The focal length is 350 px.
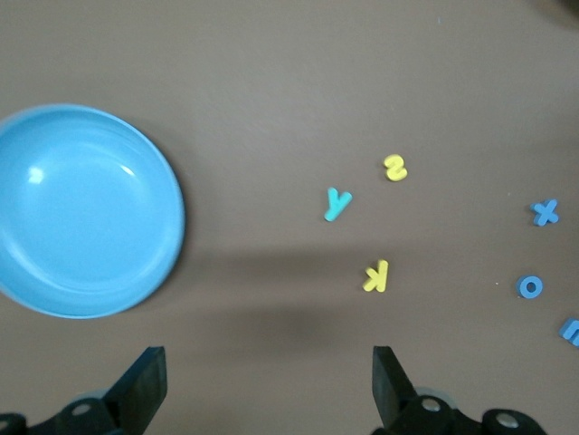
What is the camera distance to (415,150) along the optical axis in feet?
1.164

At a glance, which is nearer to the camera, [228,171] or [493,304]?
[228,171]

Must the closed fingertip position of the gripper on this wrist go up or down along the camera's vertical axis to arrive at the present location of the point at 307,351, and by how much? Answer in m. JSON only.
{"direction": "down", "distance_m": 0.075}

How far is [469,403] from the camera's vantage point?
0.387 metres

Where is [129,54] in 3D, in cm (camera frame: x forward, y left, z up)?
(33.1, 15.5, 15.8)

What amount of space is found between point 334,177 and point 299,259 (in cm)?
9.1

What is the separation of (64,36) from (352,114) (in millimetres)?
282

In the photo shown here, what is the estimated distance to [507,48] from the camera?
0.348 metres

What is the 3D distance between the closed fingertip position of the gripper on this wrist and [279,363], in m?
0.224

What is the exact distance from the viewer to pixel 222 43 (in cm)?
33.4

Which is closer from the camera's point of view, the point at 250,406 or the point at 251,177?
the point at 251,177

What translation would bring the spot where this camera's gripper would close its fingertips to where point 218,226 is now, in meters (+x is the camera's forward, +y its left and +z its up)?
(0.188, 0.064, 0.058)

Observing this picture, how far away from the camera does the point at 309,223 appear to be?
35.7 cm

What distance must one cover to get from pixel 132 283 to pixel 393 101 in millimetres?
313

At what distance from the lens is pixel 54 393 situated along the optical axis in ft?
1.185

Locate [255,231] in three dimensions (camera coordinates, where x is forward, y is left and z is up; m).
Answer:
(0.355, 0.037, -0.010)

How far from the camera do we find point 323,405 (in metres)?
0.377

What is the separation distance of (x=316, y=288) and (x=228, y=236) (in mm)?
105

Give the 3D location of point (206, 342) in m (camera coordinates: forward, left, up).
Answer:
(0.363, 0.089, -0.125)

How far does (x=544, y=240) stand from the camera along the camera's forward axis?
0.373m

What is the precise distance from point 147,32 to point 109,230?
0.193 m

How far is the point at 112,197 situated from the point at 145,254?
0.206 ft

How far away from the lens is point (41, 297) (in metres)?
0.332

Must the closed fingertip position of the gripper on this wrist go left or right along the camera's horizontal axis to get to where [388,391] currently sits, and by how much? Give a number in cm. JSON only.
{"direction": "right", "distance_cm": 4.4}
